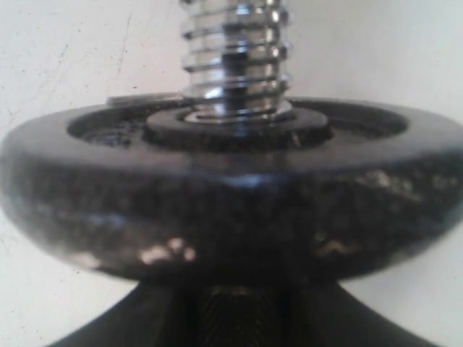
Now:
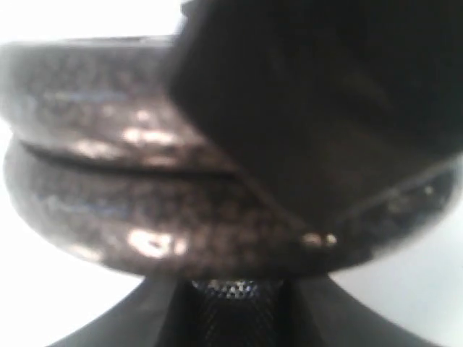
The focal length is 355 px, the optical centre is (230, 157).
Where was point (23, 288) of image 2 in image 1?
out of view
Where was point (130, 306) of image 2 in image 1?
on the gripper
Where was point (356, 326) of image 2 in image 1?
on the gripper
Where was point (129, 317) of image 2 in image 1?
on the gripper
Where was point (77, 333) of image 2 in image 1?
on the gripper
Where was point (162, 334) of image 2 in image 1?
on the gripper
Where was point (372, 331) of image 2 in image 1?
on the gripper
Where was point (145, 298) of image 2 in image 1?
on the gripper
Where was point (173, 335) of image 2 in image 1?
on the gripper
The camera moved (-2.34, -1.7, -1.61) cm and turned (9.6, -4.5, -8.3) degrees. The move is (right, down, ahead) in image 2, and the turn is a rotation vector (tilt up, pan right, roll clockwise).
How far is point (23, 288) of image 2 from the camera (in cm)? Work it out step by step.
In image 1: out of view, so can't triangulate
Estimated depth ≈ 16.1 cm
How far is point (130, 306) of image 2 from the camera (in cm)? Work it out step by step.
In image 1: it moves with the camera, so can't triangulate
Estimated depth ≈ 7.2 cm
